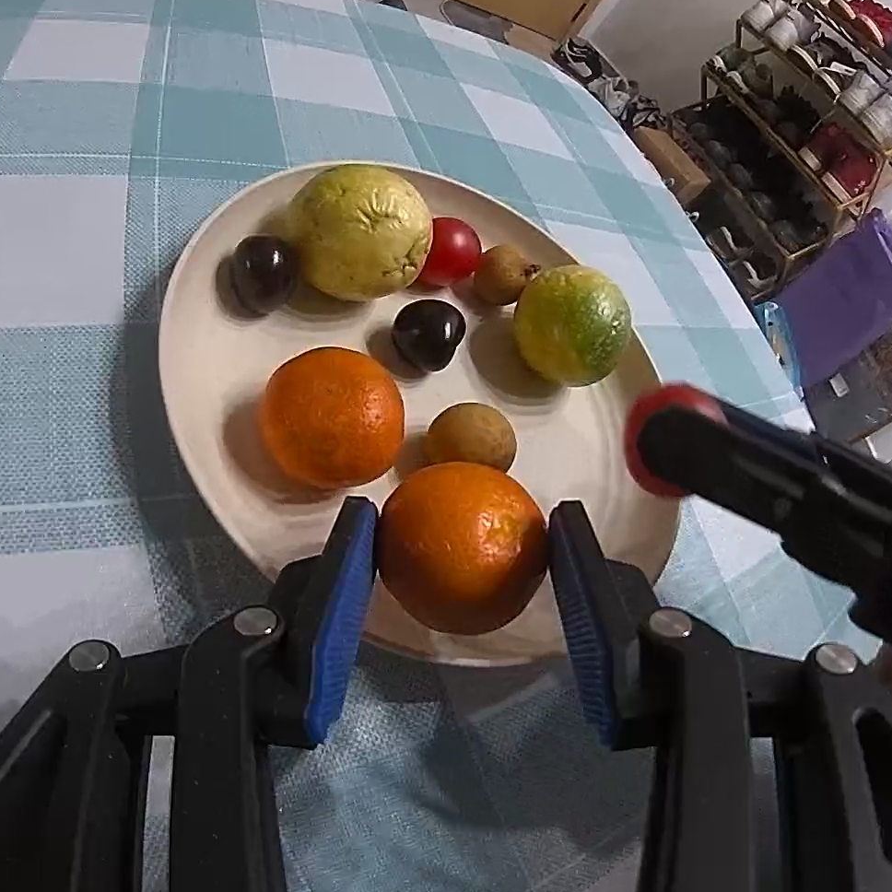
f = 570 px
quick one: does the greener fruit @ <357, 224> move right or left to get to the green fruit @ <572, 320>?
[A] right [B] left
A

I'm curious, is the greener fruit @ <357, 224> narrower than 0.9 in?
[A] Yes [B] No
B

The plate @ <219, 357>: which way does the greener fruit @ <357, 224> have to move to get there, right or left?
[A] left [B] right
A

